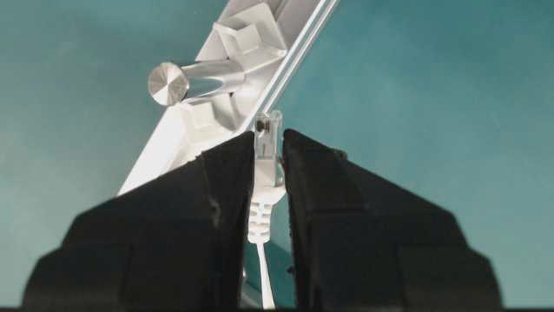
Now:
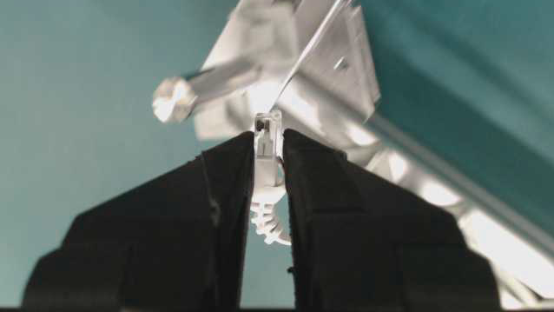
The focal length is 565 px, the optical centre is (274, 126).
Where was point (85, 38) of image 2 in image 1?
out of view
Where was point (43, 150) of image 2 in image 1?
out of view
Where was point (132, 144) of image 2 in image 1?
hidden
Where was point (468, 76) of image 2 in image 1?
hidden
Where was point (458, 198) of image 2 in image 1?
out of view
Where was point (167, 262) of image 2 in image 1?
on the gripper
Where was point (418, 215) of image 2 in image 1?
on the gripper
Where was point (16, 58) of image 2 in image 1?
out of view
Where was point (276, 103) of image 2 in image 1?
hidden
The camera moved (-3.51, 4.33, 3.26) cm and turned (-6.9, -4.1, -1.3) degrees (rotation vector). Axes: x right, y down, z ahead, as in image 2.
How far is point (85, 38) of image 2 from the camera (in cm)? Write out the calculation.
In image 1: out of view, so can't triangulate
Depth ~ 25.6 cm
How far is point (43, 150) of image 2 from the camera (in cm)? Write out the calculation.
In image 1: out of view, so can't triangulate
Depth ~ 27.8 cm
